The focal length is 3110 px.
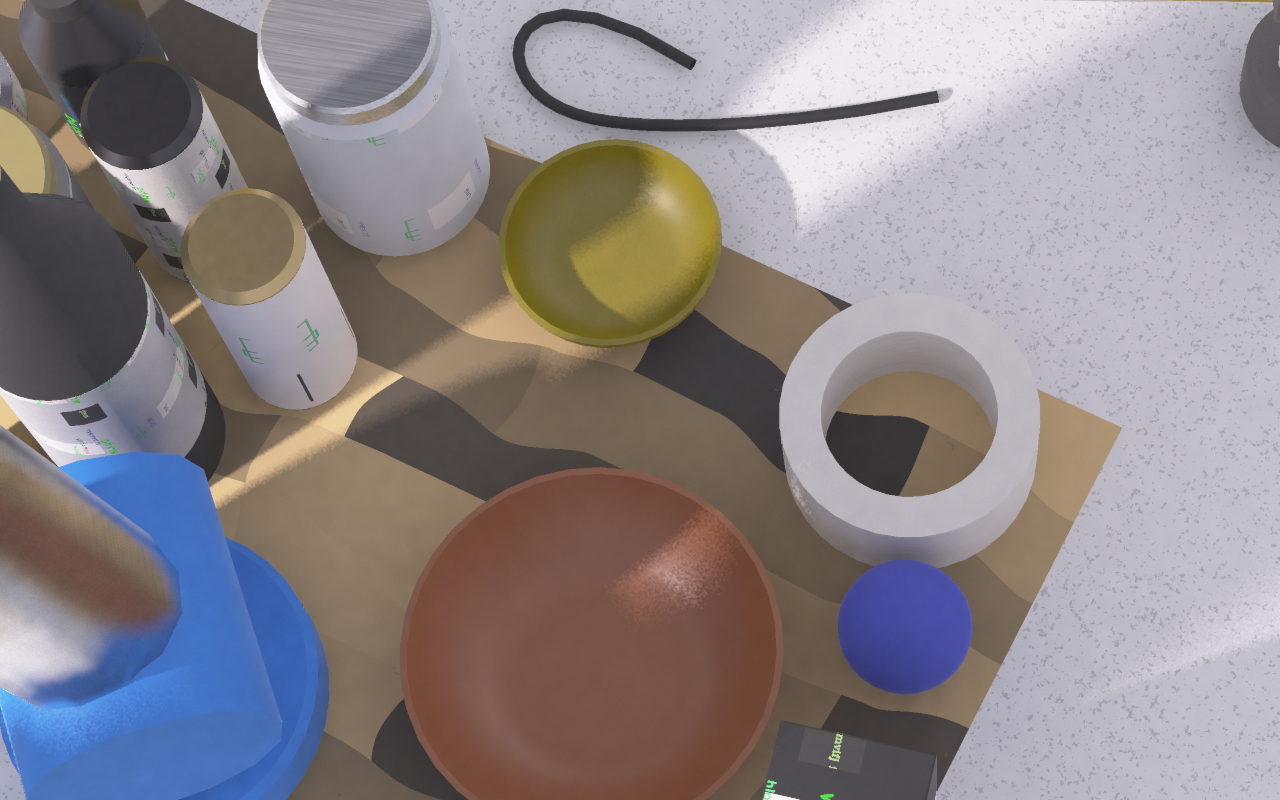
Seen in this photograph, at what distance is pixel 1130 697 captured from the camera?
1.332 m

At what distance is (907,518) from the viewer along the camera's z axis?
1.319 meters

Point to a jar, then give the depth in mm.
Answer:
[376,118], 1305 mm

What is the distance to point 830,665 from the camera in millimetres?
1349

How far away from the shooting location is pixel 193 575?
49.16 inches

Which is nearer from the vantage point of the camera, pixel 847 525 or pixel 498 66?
pixel 847 525

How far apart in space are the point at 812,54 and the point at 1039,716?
33.3 cm

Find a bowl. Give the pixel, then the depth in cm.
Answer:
(591, 643), 135.8 cm

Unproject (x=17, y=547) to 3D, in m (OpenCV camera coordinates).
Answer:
(-0.218, 0.052, 1.087)

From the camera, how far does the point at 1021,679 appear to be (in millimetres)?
1339

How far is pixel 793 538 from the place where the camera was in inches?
53.96

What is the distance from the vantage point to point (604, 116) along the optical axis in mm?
1445

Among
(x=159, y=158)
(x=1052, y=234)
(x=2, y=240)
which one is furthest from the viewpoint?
(x=1052, y=234)

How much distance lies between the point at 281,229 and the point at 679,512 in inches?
8.34

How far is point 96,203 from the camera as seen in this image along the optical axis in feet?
4.786

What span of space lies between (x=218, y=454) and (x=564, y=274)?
0.177m

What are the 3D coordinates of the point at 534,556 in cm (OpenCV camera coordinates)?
(-4.6, 6.9, 136.5)

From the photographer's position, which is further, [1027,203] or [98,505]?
[1027,203]

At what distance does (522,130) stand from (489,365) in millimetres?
118
